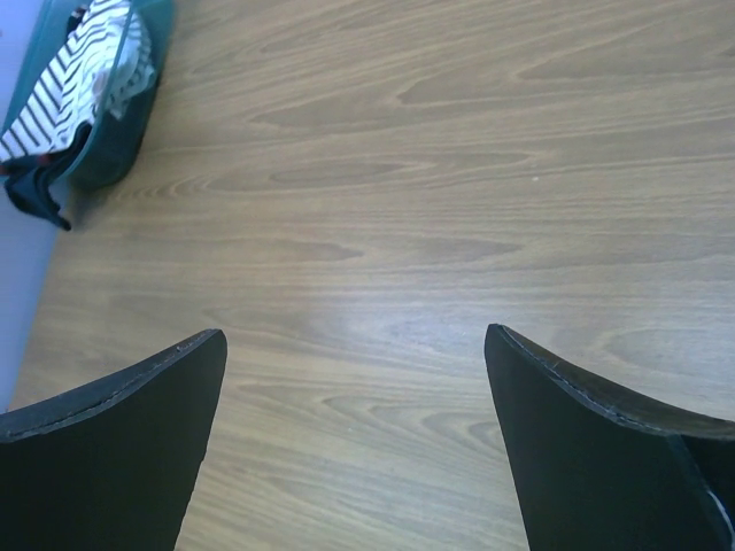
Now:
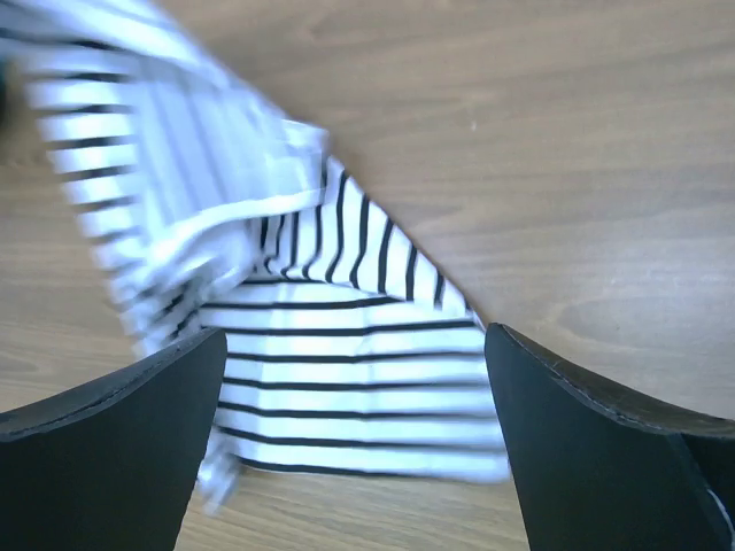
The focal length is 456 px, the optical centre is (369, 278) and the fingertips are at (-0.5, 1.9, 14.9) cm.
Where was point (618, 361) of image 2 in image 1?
[659, 385]
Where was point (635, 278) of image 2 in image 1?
[677, 312]
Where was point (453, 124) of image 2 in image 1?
[517, 176]
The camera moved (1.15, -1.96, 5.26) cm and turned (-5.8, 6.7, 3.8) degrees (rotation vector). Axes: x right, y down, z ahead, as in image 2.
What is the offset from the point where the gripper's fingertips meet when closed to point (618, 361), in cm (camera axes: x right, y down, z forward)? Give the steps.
Match in image 1: (659, 385)
Lens distortion: small
With the camera's turn undone = (659, 385) rotated by (5.8, -6.7, -3.8) degrees = (590, 316)
Disparity in y = 316 - 361 = -45 px
Pixels from centre = 316 - 278 = 38 px
Depth = (focal length * move down - pixels from centre * move ahead) / disparity = (456 * (-1.96) - 38 * 5.26) / (-45) = (-893.76 - 199.88) / (-45) = -1093.64 / (-45) = 24.3 cm
Right of the camera ~ 13.5 cm
Down from the camera ~ 4.4 cm
From the fingertips = (right, down, depth) - fingertips = (13.5, 4.4, 24.3) - (-0.5, 1.9, 14.9) = (14.0, 2.5, 9.4) cm
Would closing now pinch that exact spot? no
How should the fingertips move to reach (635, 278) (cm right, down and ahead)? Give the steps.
Match in image 1: (677, 312)
Lens distortion: small
With the camera's turn undone = (677, 312) rotated by (5.8, -6.7, -3.8) degrees = (605, 248)
Disparity in x = 605 - 635 = -30 px
Pixels from centre = 605 - 369 = 236 px
Depth = (focal length * move right - pixels from centre * move ahead) / disparity = (456 * 1.15 - 236 * 5.26) / (-30) = (524.4 - 1241.36) / (-30) = -716.96 / (-30) = 23.9 cm
Right of the camera ~ 14.1 cm
Down from the camera ~ 0.0 cm
From the fingertips = (right, down, depth) - fingertips = (14.1, 0.0, 23.9) - (-0.5, 1.9, 14.9) = (14.6, -1.9, 9.0) cm
Would closing now pinch that exact spot? no
